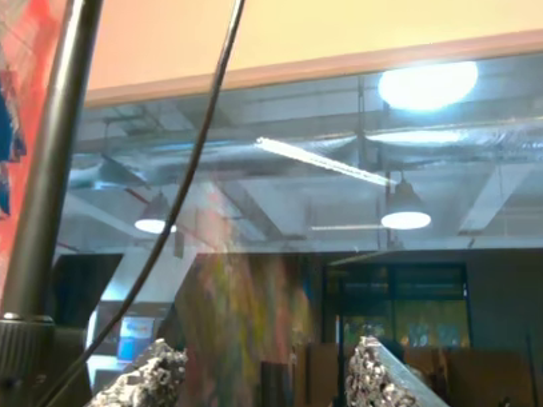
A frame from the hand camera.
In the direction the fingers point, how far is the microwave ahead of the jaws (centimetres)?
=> no microwave visible
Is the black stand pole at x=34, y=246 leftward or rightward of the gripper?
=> left
